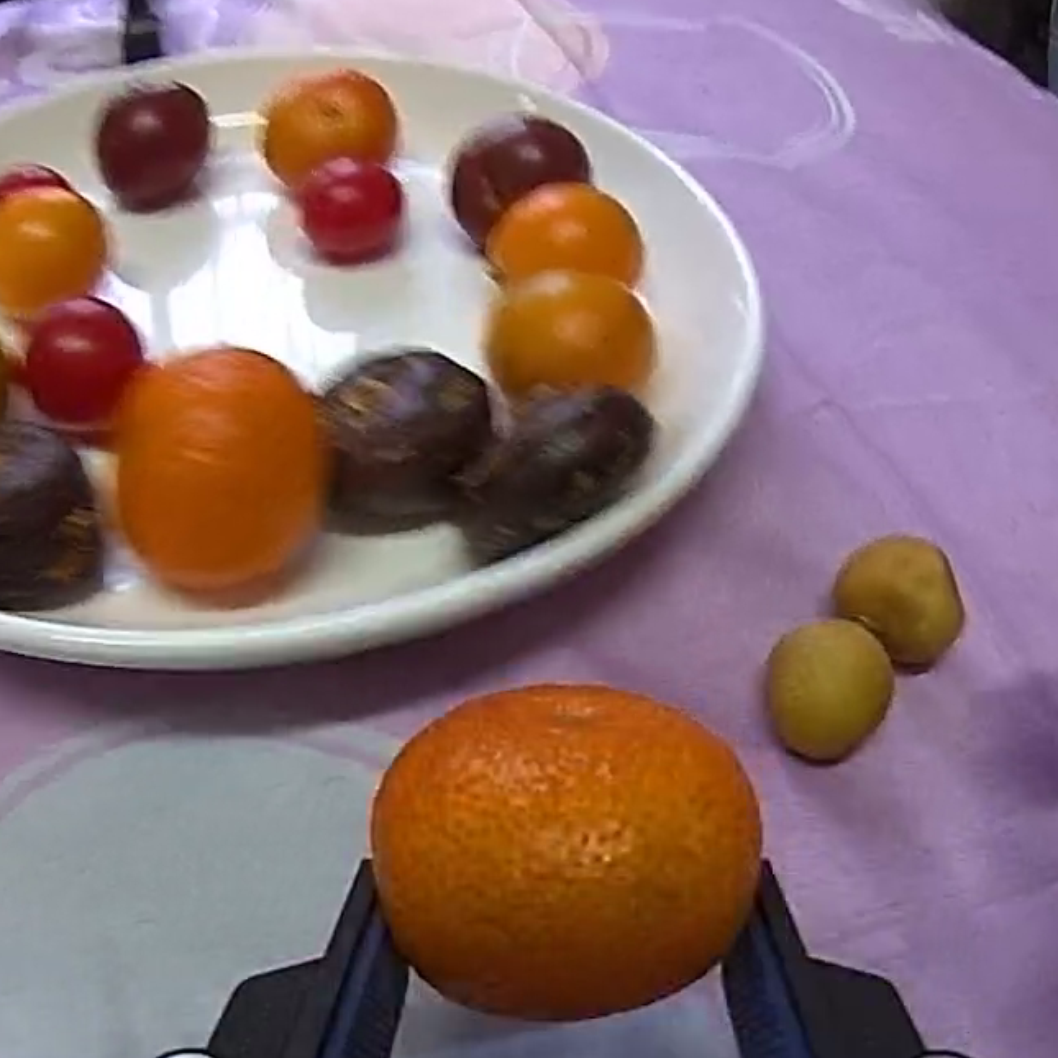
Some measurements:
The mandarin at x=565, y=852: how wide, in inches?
1.6 in
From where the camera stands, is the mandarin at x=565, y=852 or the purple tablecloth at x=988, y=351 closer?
The mandarin
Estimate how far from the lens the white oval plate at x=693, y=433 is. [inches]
7.8 in
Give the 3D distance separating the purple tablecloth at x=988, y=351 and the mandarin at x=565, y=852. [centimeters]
25.0 cm
